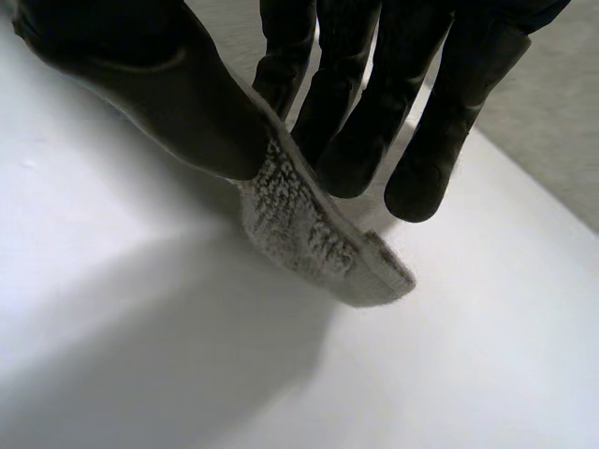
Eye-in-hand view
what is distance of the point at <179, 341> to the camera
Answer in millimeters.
It's about 160 mm away.
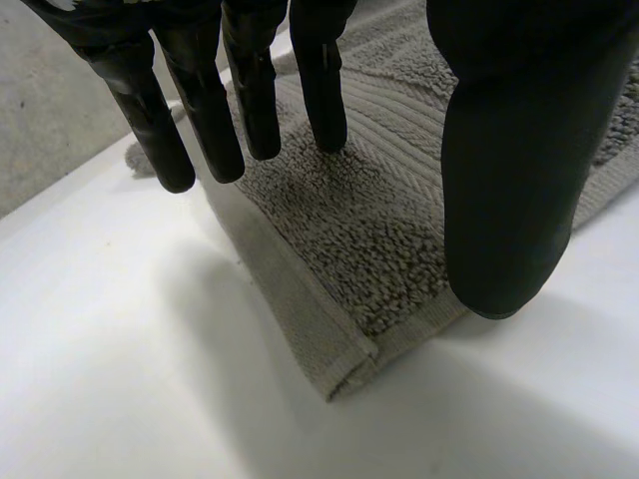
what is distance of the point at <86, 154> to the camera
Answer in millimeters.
It's about 572 mm away.
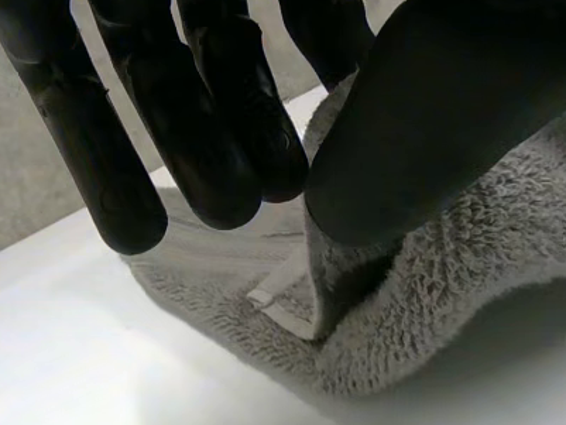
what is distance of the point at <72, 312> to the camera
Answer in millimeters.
It's about 405 mm away.
